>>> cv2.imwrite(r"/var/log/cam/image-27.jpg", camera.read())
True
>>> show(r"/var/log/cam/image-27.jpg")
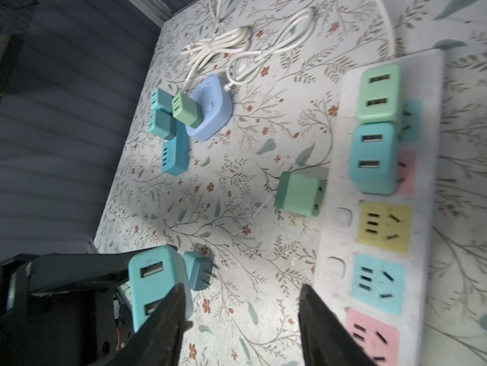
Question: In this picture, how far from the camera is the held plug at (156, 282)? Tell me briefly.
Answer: 11.4 centimetres, roughly.

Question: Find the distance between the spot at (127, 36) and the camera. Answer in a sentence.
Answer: It's about 63.6 centimetres away.

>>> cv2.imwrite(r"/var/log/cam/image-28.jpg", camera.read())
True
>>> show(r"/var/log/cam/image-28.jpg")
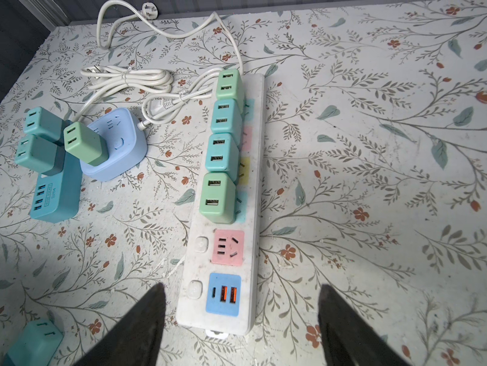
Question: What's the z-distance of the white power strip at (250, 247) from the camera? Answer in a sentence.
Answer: It's about 21.7 centimetres away.

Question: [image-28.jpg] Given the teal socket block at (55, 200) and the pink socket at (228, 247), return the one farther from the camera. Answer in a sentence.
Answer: It's the teal socket block.

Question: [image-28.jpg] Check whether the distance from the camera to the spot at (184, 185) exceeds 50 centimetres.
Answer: No

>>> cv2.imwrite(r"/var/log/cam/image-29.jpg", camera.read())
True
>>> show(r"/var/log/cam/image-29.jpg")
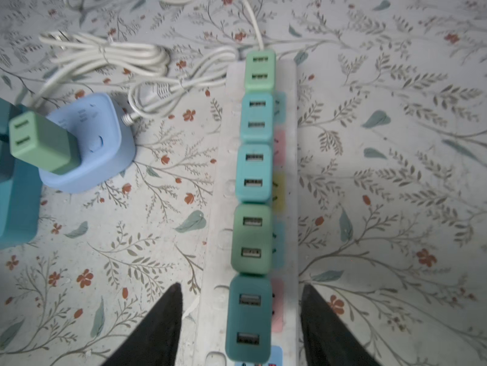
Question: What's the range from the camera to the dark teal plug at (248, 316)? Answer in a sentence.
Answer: It's roughly 11.8 centimetres from the lens.

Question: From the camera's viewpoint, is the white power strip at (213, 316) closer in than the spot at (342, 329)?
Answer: No

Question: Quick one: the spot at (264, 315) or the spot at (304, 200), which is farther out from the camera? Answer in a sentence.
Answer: The spot at (304, 200) sits farther back.

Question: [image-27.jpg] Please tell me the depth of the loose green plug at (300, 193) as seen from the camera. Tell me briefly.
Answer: About 22.3 centimetres from the camera.

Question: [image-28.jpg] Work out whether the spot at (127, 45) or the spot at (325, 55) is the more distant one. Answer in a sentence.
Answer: It's the spot at (127, 45).

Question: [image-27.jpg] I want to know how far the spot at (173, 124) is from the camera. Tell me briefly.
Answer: 40.6 centimetres.

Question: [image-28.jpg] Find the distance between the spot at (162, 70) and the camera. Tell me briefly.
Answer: Roughly 35.9 centimetres from the viewpoint.

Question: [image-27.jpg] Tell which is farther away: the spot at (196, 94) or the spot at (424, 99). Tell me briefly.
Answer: The spot at (196, 94), by depth.

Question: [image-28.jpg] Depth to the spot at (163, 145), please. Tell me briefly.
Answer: Somewhere near 32.7 centimetres.

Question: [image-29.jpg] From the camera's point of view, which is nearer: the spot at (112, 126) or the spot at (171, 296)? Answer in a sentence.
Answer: The spot at (171, 296) is nearer the lens.

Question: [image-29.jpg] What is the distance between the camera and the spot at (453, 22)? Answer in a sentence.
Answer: It's roughly 25.0 centimetres from the lens.

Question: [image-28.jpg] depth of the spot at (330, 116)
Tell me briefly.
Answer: Close to 28.1 centimetres.

